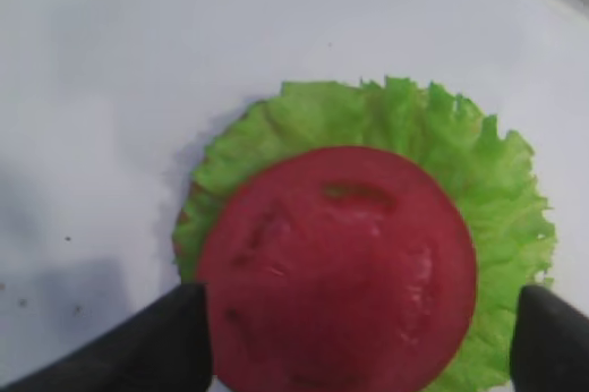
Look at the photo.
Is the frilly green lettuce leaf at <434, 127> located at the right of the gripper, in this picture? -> yes
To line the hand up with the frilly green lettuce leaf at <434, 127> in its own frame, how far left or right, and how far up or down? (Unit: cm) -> right: 2.2; up: 3.1
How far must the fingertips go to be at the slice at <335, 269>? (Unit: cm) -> 3.0
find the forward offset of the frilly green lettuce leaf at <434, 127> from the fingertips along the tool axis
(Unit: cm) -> 6.0
